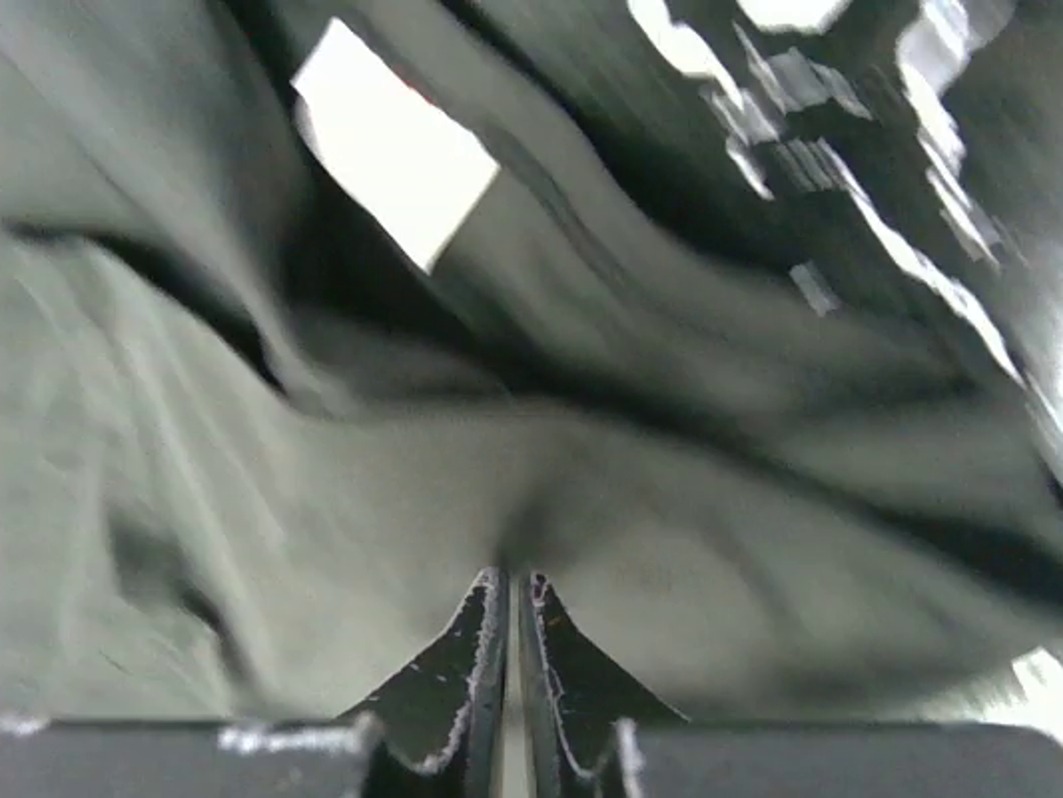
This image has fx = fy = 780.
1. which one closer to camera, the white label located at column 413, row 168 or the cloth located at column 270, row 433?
the white label
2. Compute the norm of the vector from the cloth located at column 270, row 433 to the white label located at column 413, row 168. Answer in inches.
roughly 2.8in
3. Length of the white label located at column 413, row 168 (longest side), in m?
roughly 0.038m
